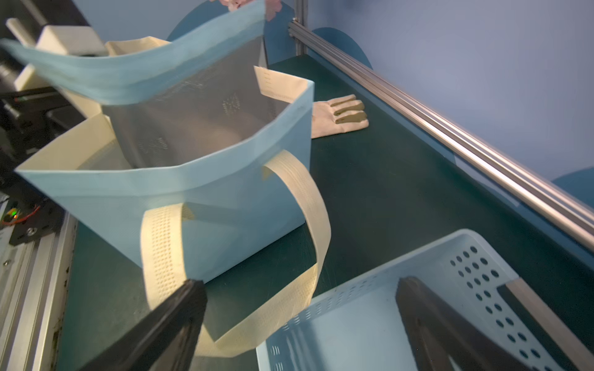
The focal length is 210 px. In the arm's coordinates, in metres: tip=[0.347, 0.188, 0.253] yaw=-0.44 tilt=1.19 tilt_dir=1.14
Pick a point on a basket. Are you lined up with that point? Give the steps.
Basket: at (346, 336)
Where the gripper would land if lowered straight down: (297, 346)
Error right in the image ≈ 0.065 m
Error up in the image ≈ 0.010 m
Image right, in the arm's axes = (cos(yaw), sin(yaw)) = (cos(-0.44), sin(-0.44)) = (0.905, -0.426)
Image up, in the arm's axes = (-sin(yaw), cos(yaw)) = (0.426, 0.905)
Move = error right · image right + error up · image up = 0.065 · (0.905, -0.426) + 0.010 · (0.426, 0.905) = (0.063, -0.019) m
Target = tip + move = (0.347, 0.188) + (0.063, -0.019) = (0.410, 0.169) m
Length of the move = √(0.063² + (-0.019)²) = 0.066 m
Lined up (within 0.02 m)? 0.066 ≥ 0.02, so no
